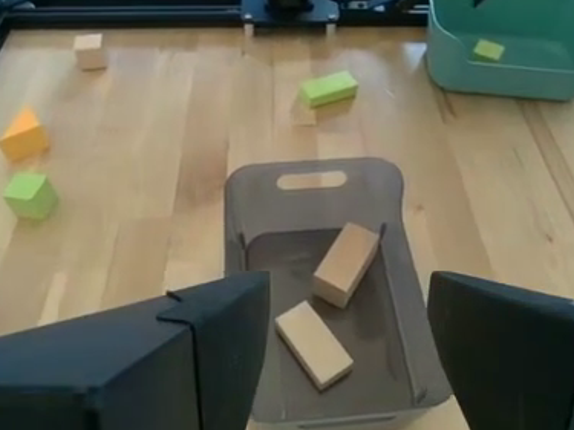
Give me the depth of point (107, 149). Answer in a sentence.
That's 527 mm.
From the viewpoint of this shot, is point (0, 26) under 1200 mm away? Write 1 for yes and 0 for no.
1
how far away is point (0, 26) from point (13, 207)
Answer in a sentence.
My estimate is 329 mm.
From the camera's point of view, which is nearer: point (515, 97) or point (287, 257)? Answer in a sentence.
The closer one is point (287, 257).
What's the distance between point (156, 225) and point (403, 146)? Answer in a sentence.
They're about 267 mm apart.
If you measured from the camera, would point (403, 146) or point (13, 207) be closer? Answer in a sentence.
Point (13, 207) is in front.
